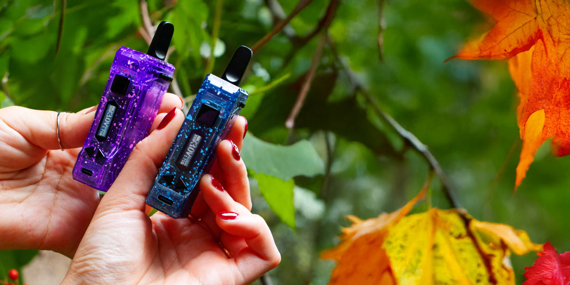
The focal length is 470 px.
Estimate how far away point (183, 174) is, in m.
0.247
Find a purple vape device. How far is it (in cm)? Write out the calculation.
Location: (125, 110)
Opposite edges: (89, 185), (168, 23)
Apparent size = sqrt((168 - 89)^2 + (185 - 23)^2) = 180 px
Physical size ≈ 10.1 cm
Distance from the camera = focal length * physical size / apparent size = 470 * 10.1 / 180 = 26.4 cm
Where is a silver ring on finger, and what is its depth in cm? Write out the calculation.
Location: (58, 130)
Opposite edges: (59, 112), (59, 148)
Apparent size = 148 - 112 = 36 px
Physical size ≈ 2.2 cm
Distance from the camera = focal length * physical size / apparent size = 470 * 2.2 / 36 = 28.7 cm
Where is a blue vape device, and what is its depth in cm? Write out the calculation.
Location: (199, 137)
Opposite edges: (162, 211), (247, 47)
Apparent size = sqrt((247 - 162)^2 + (211 - 47)^2) = 185 px
Physical size ≈ 9.7 cm
Distance from the camera = focal length * physical size / apparent size = 470 * 9.7 / 185 = 24.6 cm
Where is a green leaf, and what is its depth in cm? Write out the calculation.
Location: (281, 158)
Opposite edges: (241, 152), (323, 165)
Apparent size = sqrt((323 - 241)^2 + (165 - 152)^2) = 83 px
Physical size ≈ 5.8 cm
Distance from the camera = focal length * physical size / apparent size = 470 * 5.8 / 83 = 32.8 cm
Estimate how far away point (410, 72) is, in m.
0.351
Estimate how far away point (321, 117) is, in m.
0.356
